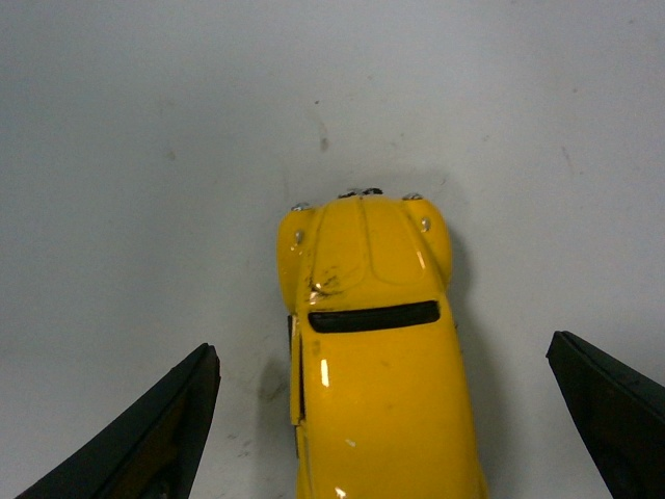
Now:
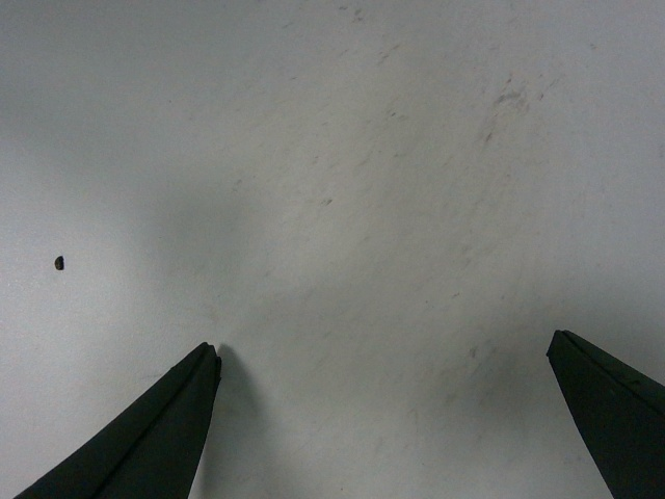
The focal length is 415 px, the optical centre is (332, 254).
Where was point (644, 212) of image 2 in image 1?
out of view
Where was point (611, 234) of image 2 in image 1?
out of view
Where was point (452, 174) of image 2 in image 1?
out of view
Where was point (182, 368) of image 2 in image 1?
on the gripper
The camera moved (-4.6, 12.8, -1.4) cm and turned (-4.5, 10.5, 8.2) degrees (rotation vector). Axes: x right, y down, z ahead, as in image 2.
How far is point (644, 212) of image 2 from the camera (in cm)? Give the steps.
In image 1: out of view, so can't triangulate
Depth ≈ 12.2 cm
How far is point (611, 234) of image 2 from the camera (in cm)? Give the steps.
In image 1: out of view, so can't triangulate
Depth ≈ 11.9 cm
